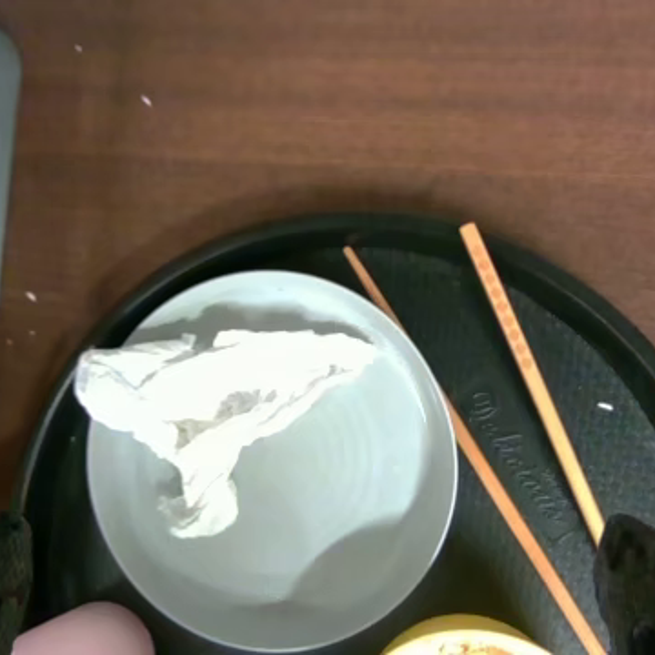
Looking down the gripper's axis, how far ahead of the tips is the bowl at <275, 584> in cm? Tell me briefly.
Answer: Looks like 14.9 cm.
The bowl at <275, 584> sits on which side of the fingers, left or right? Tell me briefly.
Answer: The bowl at <275, 584>? left.
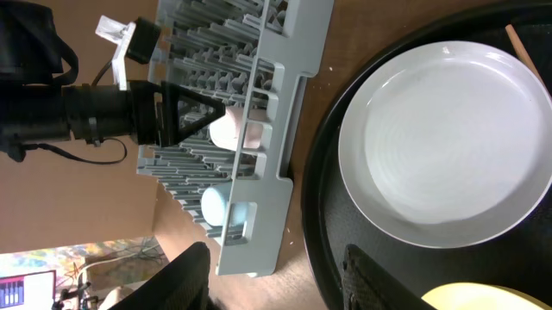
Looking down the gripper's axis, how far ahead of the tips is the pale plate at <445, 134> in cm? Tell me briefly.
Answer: Looks like 17.4 cm.
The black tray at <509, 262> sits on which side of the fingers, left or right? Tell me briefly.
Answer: The black tray at <509, 262>? right.
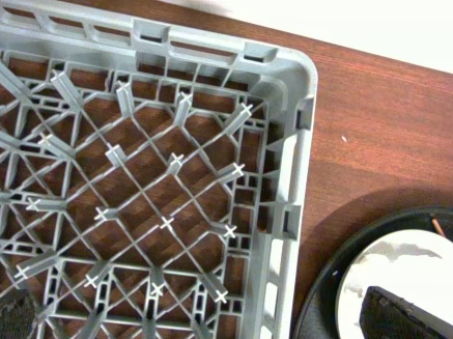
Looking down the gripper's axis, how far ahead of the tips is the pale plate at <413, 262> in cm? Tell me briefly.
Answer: Looks like 24.4 cm.
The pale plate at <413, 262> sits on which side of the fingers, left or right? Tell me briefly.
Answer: The pale plate at <413, 262>? right.
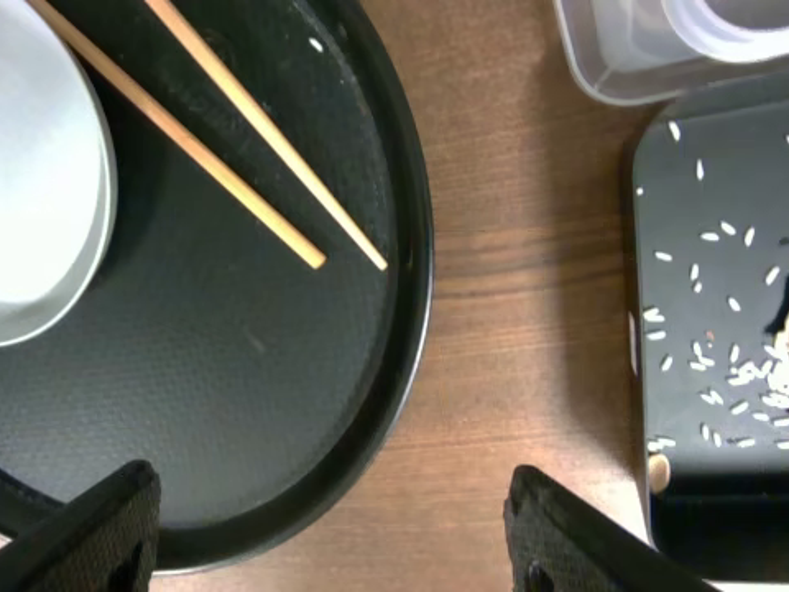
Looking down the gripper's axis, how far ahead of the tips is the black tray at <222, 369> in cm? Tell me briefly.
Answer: Looks like 16.2 cm.
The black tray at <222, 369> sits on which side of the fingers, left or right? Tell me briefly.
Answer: The black tray at <222, 369>? left.
